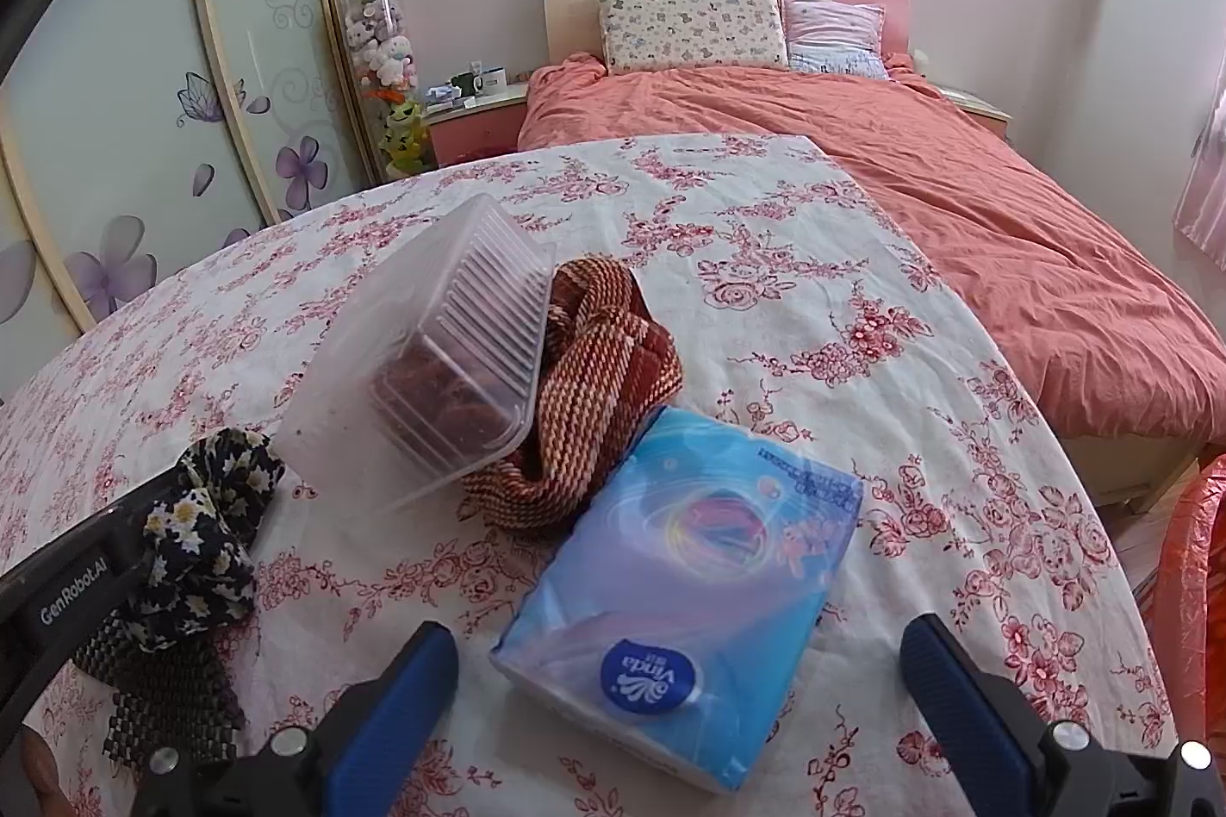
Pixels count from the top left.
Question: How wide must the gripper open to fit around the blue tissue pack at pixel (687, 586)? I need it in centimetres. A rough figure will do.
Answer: Close to 5 centimetres.

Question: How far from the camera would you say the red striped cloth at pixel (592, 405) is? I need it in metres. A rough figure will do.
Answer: Close to 0.12 metres.

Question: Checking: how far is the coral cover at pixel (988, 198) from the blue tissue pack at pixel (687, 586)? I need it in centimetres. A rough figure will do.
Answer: roughly 118 centimetres

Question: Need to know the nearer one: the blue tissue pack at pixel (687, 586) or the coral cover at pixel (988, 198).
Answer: The blue tissue pack, by the look of it.

